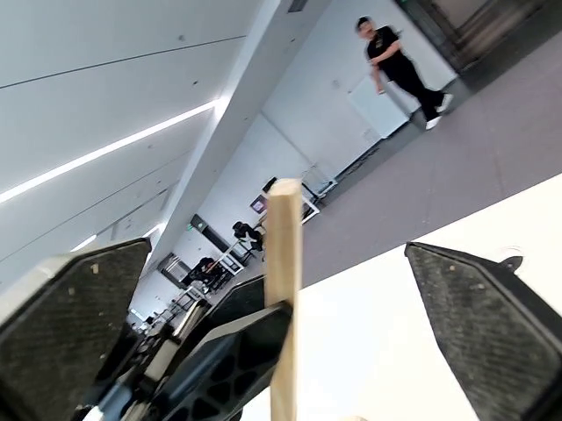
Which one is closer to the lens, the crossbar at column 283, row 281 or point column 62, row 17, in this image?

The crossbar at column 283, row 281.

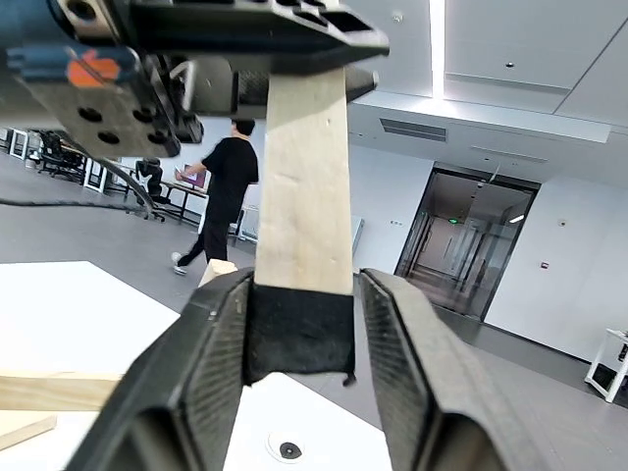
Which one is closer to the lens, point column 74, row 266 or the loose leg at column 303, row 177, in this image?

The loose leg at column 303, row 177.

